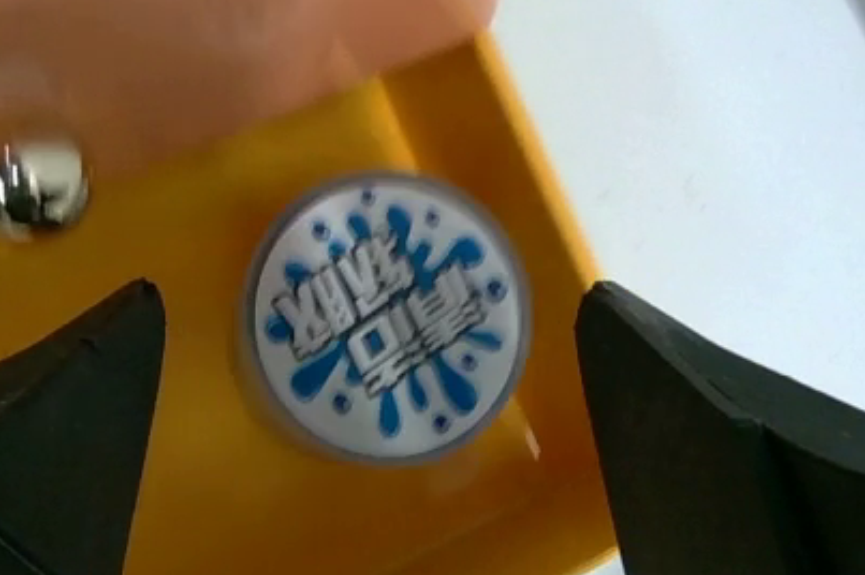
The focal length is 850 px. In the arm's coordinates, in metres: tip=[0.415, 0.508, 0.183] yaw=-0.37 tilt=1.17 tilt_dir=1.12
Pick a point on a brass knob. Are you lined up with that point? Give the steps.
Brass knob: pixel (18, 185)
Spot straight below the gripper: (345, 326)
Offset right in the image ≈ -0.057 m
Offset up in the image ≈ 0.014 m
Image right, in the arm's axes = (cos(yaw), sin(yaw)) = (cos(-0.37), sin(-0.37)) = (0.932, -0.362)
Image up, in the arm's axes = (-sin(yaw), cos(yaw)) = (0.362, 0.932)
Move = offset right * image right + offset up * image up = -0.057 * (0.932, -0.362) + 0.014 * (0.362, 0.932) = (-0.048, 0.034) m
New position = tip + move = (0.415, 0.508) + (-0.048, 0.034) = (0.367, 0.542) m
Length of the move = sqrt((-0.048)^2 + 0.034^2) = 0.059 m
Lined up (within 0.02 m)? 0.059 >= 0.02, so no
